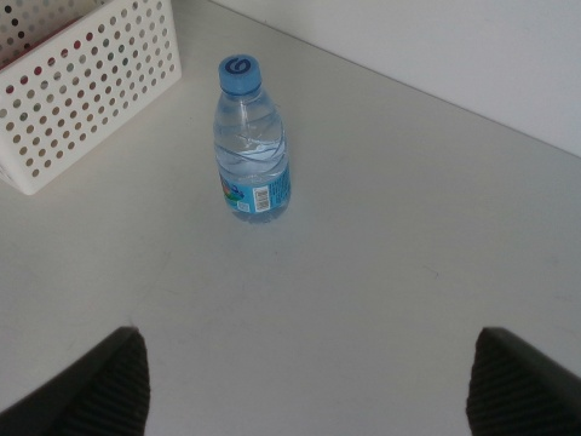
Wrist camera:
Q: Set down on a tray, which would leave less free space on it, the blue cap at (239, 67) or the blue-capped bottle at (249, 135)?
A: The blue-capped bottle.
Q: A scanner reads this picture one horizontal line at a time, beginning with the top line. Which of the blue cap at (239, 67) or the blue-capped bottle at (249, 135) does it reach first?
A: The blue cap.
